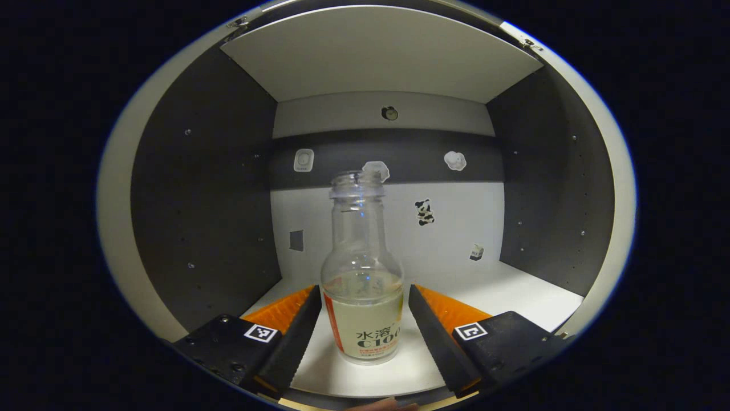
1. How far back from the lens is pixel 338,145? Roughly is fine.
32cm
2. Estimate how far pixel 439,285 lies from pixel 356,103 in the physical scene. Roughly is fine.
44cm
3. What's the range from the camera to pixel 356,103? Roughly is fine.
31cm
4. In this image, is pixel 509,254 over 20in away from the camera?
no
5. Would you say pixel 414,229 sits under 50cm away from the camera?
yes
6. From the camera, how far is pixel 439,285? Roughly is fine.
30cm
